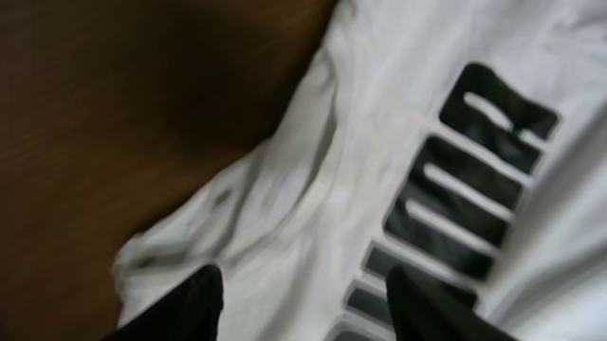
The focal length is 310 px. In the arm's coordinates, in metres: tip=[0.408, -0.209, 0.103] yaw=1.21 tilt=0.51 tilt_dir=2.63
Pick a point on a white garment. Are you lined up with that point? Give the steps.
White garment: pixel (281, 221)
Going straight down, the gripper lands at: (290, 229)
Offset right in the picture ≈ -0.006 m
Offset up in the picture ≈ 0.005 m
Picture right, in the arm's axes = (cos(yaw), sin(yaw)) = (cos(1.21), sin(1.21)) = (0.353, 0.936)
Picture up, in the arm's axes = (-sin(yaw), cos(yaw)) = (-0.936, 0.353)
Move = offset right × picture right + offset up × picture up = -0.006 × (0.353, 0.936) + 0.005 × (-0.936, 0.353) = (-0.007, -0.004) m
New position = tip + move = (0.408, -0.209) + (-0.007, -0.004) = (0.401, -0.213) m
Length of the move = √((-0.007)² + (-0.004)²) = 0.008 m
Lined up (within 0.02 m)? 0.008 < 0.02, so yes
